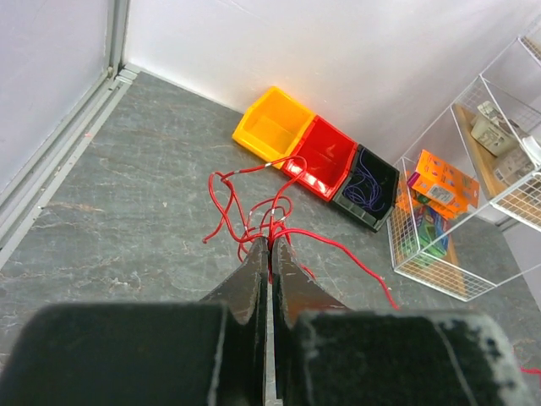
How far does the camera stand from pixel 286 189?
0.69 m

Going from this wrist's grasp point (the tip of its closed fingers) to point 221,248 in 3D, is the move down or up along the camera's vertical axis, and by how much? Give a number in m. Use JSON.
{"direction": "down", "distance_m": 0.053}

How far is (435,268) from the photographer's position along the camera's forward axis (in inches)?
28.42

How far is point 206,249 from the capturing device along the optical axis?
52.6cm

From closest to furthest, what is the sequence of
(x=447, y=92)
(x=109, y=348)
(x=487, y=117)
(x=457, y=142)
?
1. (x=109, y=348)
2. (x=487, y=117)
3. (x=447, y=92)
4. (x=457, y=142)

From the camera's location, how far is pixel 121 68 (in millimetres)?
731

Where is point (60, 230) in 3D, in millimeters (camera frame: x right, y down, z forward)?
(-292, 36, 445)

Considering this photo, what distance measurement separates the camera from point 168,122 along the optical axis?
66.0cm

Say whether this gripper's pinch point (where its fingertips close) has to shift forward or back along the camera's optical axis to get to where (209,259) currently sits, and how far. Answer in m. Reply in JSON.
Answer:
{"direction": "forward", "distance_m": 0.369}

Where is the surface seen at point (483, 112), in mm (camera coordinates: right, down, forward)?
(386, -171, 612)

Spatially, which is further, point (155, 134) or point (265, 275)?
point (155, 134)

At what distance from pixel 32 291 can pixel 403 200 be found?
0.70 metres

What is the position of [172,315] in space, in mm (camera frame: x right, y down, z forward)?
(-10, 11, 33)

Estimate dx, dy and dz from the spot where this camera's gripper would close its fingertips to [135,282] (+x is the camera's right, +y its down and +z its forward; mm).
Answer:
(-188, 87, 299)

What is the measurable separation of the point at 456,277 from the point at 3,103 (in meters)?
0.87

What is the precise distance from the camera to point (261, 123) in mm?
786

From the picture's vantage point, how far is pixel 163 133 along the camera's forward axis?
25.04 inches

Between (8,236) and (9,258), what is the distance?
32 mm

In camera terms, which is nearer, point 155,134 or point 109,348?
point 109,348

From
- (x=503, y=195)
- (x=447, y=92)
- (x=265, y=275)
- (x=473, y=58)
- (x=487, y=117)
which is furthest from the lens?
(x=447, y=92)

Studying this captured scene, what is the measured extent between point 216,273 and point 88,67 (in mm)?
467

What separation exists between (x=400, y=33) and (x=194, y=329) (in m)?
0.77

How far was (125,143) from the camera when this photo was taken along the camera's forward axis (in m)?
0.58

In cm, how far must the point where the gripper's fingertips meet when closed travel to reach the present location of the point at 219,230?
42.0

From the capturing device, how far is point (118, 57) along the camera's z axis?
2.337 feet

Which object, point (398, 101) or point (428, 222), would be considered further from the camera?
point (398, 101)

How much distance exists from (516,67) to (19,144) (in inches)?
36.90
